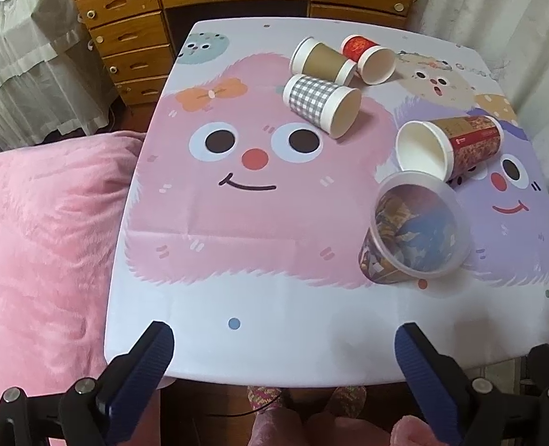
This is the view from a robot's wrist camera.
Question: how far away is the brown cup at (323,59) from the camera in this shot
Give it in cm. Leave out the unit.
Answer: 39.7

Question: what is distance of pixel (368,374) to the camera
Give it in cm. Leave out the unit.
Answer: 28.1

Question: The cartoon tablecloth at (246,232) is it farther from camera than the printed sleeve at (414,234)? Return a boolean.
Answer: true

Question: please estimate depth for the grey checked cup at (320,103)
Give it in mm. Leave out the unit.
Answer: 355

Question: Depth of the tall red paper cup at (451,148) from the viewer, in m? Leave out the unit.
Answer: 0.294

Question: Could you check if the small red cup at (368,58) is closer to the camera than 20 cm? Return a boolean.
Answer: false

